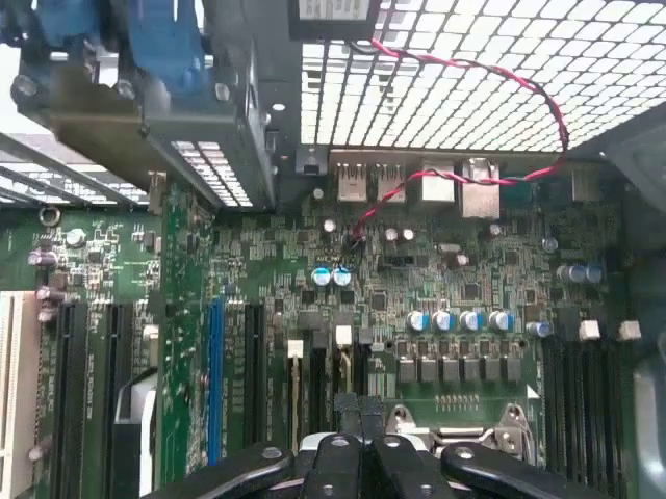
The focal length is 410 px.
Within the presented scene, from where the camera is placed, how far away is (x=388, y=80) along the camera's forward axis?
0.11 meters

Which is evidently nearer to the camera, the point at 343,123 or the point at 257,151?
the point at 257,151

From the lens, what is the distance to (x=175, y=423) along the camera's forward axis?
0.435 ft

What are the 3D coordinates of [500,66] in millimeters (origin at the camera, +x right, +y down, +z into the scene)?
(42, -47, 102)

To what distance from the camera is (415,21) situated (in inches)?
3.31

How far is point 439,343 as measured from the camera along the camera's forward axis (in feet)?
0.65

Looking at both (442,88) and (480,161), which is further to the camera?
(480,161)

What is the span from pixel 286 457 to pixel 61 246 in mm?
163

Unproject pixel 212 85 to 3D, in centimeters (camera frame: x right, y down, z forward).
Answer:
(-2.5, -3.6, 8.6)

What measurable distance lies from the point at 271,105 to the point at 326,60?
3.1 cm

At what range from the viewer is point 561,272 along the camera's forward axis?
204mm

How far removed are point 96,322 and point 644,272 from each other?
26.1 cm

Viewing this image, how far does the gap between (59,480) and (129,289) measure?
8.5cm

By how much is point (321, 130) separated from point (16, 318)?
14.9cm

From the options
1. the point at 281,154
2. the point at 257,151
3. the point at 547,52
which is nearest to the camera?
the point at 547,52

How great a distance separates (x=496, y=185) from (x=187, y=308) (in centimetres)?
13.4

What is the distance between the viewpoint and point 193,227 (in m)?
0.15

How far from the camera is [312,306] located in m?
0.20

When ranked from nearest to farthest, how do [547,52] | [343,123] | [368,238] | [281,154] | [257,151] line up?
1. [547,52]
2. [257,151]
3. [343,123]
4. [281,154]
5. [368,238]

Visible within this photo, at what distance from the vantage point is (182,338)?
138mm

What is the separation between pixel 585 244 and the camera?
0.21 m

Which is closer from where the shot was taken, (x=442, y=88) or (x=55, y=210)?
(x=442, y=88)

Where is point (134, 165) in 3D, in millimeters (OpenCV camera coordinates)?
(-57, -26, 120)
